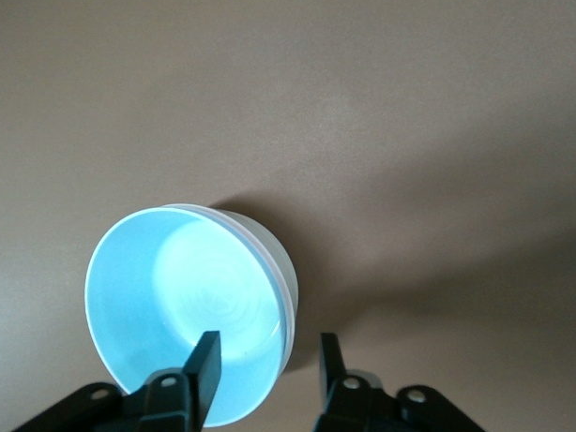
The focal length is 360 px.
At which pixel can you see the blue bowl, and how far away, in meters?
[181,294], 0.242 meters

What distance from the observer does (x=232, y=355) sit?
9.09 inches

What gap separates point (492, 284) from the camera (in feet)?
0.630

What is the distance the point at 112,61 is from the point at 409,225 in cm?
22.1

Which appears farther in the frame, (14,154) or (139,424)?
(14,154)

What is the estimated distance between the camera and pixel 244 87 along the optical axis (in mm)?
220

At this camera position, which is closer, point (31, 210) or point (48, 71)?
point (48, 71)

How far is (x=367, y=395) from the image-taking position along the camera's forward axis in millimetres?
110

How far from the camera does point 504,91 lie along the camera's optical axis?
176 mm

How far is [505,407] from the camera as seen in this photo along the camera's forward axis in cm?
19.9

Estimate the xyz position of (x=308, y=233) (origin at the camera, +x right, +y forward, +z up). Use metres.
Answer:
(0.012, 0.221, -0.011)

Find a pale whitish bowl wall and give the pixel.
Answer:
(271, 245)

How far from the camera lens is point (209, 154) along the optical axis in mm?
234

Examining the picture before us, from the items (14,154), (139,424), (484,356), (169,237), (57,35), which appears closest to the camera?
(139,424)

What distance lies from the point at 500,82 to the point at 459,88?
0.062 ft

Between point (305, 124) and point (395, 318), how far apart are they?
0.126m

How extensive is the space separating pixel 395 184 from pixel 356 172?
2.2 cm

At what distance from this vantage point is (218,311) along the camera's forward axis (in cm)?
23.6

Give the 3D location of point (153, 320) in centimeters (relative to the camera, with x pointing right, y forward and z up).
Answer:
(-8.7, 23.5, -6.8)
